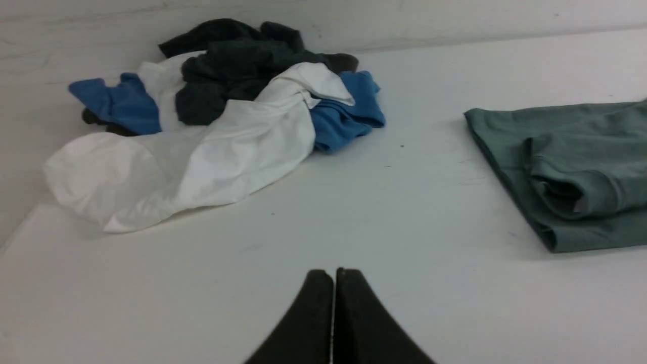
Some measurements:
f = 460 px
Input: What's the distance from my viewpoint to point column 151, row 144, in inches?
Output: About 21.1 inches.
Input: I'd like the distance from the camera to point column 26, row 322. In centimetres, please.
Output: About 36.3 centimetres.
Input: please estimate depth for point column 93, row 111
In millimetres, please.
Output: About 624 millimetres.
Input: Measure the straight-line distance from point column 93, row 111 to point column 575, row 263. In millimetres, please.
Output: About 599 millimetres.
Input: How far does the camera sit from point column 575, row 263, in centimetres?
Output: About 36.6 centimetres.
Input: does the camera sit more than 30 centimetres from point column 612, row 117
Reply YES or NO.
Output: YES.
